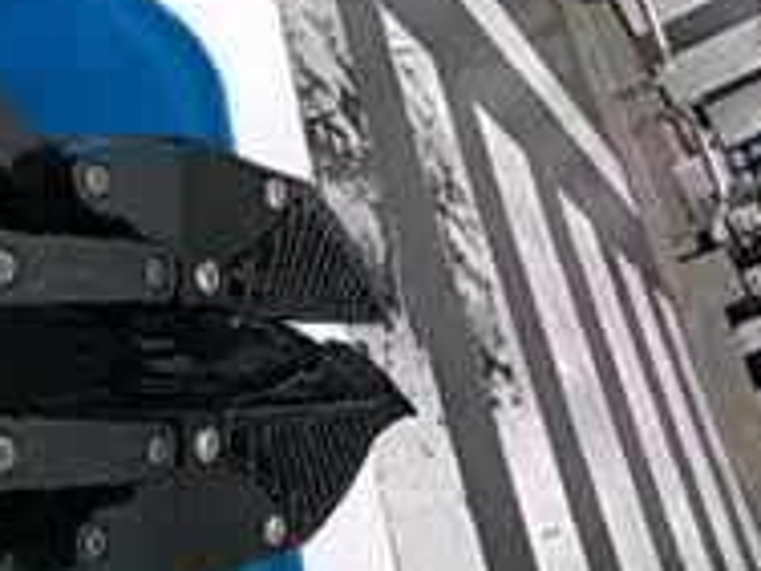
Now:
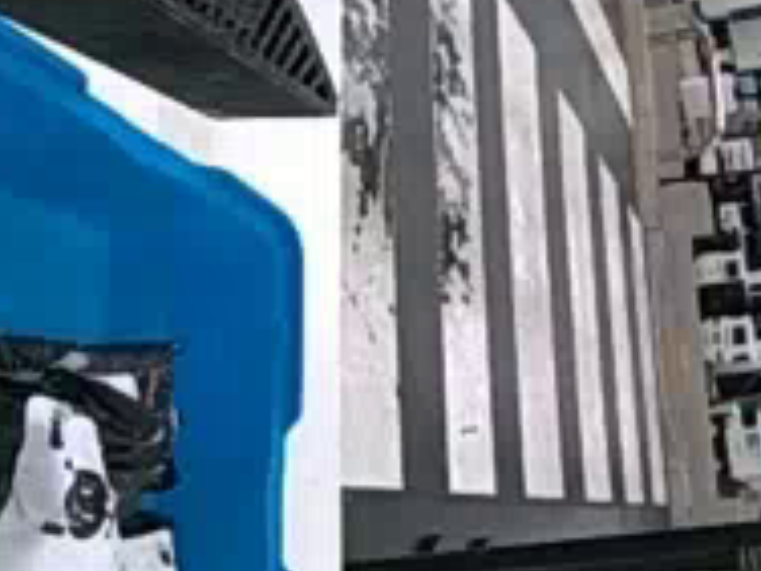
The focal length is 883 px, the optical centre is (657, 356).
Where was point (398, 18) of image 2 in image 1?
[382, 138]
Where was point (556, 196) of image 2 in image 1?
[582, 291]
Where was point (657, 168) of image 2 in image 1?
[672, 248]
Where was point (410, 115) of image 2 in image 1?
[416, 230]
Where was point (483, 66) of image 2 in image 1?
[478, 175]
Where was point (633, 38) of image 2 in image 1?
[617, 134]
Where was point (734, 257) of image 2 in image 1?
out of view
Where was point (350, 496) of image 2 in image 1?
out of view
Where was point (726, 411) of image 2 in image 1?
out of view
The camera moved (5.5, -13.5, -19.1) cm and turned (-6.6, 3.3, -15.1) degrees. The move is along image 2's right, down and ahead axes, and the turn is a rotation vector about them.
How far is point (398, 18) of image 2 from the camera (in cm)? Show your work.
Match in image 1: (382, 138)
Lens distortion: small
Without the rotation = (382, 138) rotated by (6.6, -3.3, 15.1) degrees = (398, -54)
Disparity in y = -54 - 18 = -72 px
Pixels from centre = -54 - 356 = -410 px
Depth = (focal length × move down - pixels from centre × move ahead) / disparity = (883 × (-13.5) - (-410) × (-19.1)) / (-72) = (-11920.5 - 7831) / (-72) = -19751.5 / (-72) = 274.3 cm
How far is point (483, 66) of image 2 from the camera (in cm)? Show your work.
Match in image 1: (478, 175)
Lens distortion: small
Without the rotation = (478, 175) rotated by (6.6, -3.3, 15.1) degrees = (488, 14)
Disparity in y = 14 - 66 = -52 px
Pixels from centre = 14 - 356 = -342 px
Depth = (focal length × move down - pixels from centre × move ahead) / disparity = (883 × (-13.5) - (-342) × (-19.1)) / (-52) = (-11920.5 - 6532.2) / (-52) = -18452.7 / (-52) = 354.9 cm
